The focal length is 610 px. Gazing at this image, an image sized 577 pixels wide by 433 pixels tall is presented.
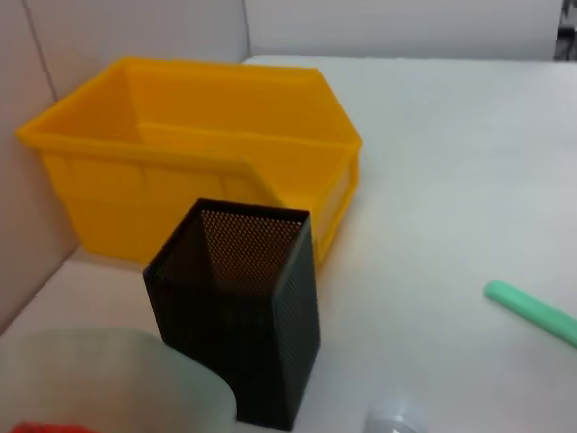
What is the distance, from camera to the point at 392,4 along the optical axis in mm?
786

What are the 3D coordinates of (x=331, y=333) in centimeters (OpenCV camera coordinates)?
(2.9, 8.0, 41.7)

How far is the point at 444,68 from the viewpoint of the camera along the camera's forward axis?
0.757 m

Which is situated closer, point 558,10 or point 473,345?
point 473,345

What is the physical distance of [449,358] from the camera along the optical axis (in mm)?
391

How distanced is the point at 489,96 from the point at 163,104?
367mm

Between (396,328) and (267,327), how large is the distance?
5.53 inches

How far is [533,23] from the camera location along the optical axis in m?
0.766

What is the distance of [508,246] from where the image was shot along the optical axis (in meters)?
0.475

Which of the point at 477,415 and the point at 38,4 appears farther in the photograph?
the point at 38,4

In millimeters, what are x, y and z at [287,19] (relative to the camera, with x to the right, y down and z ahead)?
(-1, -265, 824)

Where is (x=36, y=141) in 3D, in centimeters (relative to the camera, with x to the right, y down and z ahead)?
(-17.7, -5.3, 43.4)

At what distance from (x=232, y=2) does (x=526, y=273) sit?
52.6cm

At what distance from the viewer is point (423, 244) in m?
0.486

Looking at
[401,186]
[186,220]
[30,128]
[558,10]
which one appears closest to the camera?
[186,220]

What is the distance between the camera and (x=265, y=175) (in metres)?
0.544

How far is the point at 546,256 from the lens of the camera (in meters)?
0.461

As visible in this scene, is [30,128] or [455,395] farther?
[30,128]

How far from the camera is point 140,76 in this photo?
531 mm

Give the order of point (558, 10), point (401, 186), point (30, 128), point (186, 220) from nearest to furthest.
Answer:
point (186, 220) < point (30, 128) < point (401, 186) < point (558, 10)

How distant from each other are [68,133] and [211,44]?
12.32 inches

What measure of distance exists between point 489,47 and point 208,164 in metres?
0.541

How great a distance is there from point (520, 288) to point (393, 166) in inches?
7.45
